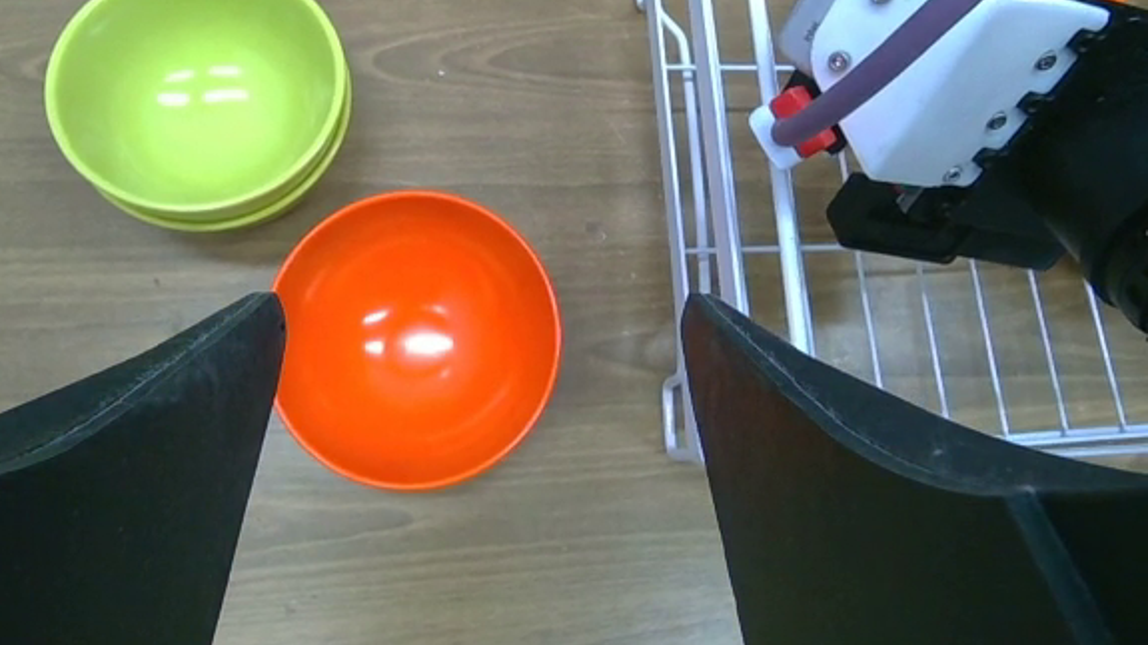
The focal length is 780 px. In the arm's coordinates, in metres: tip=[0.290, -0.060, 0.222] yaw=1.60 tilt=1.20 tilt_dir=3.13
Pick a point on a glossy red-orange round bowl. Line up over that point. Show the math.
Glossy red-orange round bowl: at (422, 354)
Where the gripper would land: (454, 400)
Gap right in the image ≈ -0.013 m
Gap up in the image ≈ 0.019 m
Image right, in the arm's axes = (cos(yaw), sin(yaw)) = (cos(1.60), sin(1.60)) = (-0.029, 1.000)
Image up, in the arm's axes = (-sin(yaw), cos(yaw)) = (-1.000, -0.029)
Move = gap right · image right + gap up · image up = -0.013 · (-0.029, 1.000) + 0.019 · (-1.000, -0.029) = (-0.019, -0.014) m
Goal = tip + move = (0.290, -0.060) + (-0.019, -0.014) = (0.271, -0.074) m
Distance to move = √((-0.019)² + (-0.014)²) = 0.024 m
Lined up to begin with (within 0.02 m)? 0.024 ≥ 0.02, so no
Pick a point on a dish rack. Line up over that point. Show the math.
Dish rack: at (1013, 354)
Where the gripper would land: (454, 400)
Gap right in the image ≈ 0.270 m
Gap up in the image ≈ 0.025 m
Image right, in the arm's axes = (cos(yaw), sin(yaw)) = (cos(1.60), sin(1.60)) = (-0.029, 1.000)
Image up, in the arm's axes = (-sin(yaw), cos(yaw)) = (-1.000, -0.029)
Move = gap right · image right + gap up · image up = 0.270 · (-0.029, 1.000) + 0.025 · (-1.000, -0.029) = (-0.033, 0.269) m
Goal = tip + move = (0.290, -0.060) + (-0.033, 0.269) = (0.257, 0.209) m
Distance to move = √((-0.033)² + 0.269²) = 0.271 m
Lined up to begin with (within 0.02 m)? 0.271 ≥ 0.02, so no
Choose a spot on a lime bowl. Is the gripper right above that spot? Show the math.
Lime bowl: at (196, 90)
Where the gripper would land: (454, 400)
Gap right in the image ≈ -0.113 m
Gap up in the image ≈ 0.127 m
Image right, in the arm's axes = (cos(yaw), sin(yaw)) = (cos(1.60), sin(1.60)) = (-0.029, 1.000)
Image up, in the arm's axes = (-sin(yaw), cos(yaw)) = (-1.000, -0.029)
Move = gap right · image right + gap up · image up = -0.113 · (-0.029, 1.000) + 0.127 · (-1.000, -0.029) = (-0.124, -0.117) m
Goal = tip + move = (0.290, -0.060) + (-0.124, -0.117) = (0.166, -0.177) m
Distance to move = √((-0.124)² + (-0.117)²) = 0.170 m
Lined up (within 0.02 m)? 0.170 ≥ 0.02, so no
